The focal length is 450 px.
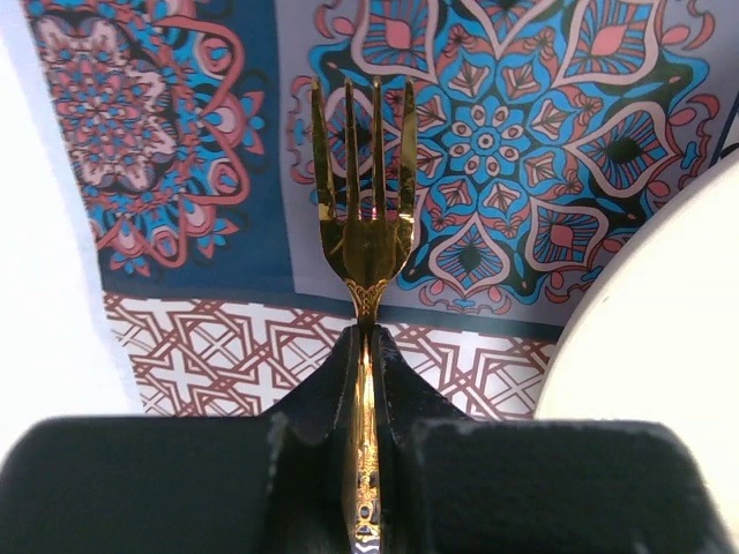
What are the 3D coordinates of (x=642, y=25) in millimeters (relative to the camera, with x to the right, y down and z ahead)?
(62, -59, 103)

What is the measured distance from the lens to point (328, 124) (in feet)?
0.411

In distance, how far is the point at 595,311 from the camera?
0.108 metres

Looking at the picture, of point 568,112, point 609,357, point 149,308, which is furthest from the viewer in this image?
point 149,308

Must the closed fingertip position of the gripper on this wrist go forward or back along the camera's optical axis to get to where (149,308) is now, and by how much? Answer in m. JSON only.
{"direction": "forward", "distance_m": 0.024}

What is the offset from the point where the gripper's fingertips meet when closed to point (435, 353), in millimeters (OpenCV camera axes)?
(24, 7, 9)

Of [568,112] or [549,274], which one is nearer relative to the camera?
[568,112]

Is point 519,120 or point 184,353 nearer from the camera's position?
point 519,120

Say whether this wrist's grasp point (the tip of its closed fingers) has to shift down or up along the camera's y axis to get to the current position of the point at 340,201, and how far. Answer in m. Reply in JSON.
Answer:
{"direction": "up", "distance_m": 0.041}

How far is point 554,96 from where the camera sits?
113mm

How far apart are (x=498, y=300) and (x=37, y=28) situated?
158 millimetres

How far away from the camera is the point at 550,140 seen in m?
0.118

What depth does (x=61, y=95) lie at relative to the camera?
13.7cm

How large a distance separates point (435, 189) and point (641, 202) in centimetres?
5.6

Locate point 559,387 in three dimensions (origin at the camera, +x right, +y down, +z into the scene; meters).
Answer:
(0.053, 0.029, 0.129)

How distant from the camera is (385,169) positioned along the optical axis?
0.125m

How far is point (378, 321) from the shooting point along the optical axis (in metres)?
0.156

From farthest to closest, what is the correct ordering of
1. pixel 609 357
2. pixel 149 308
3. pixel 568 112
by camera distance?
pixel 149 308
pixel 609 357
pixel 568 112

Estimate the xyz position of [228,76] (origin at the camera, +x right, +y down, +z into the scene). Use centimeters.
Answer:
(-4.0, -5.8, 12.5)

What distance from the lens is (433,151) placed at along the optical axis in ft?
0.410

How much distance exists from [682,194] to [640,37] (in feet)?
0.126

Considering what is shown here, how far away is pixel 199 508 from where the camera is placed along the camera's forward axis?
0.098 feet

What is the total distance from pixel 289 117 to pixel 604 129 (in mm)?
84

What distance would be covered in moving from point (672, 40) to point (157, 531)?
13.2 centimetres

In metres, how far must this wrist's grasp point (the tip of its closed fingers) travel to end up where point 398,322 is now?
0.013

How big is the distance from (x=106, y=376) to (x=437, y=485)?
8.25 inches

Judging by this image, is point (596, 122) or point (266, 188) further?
point (266, 188)
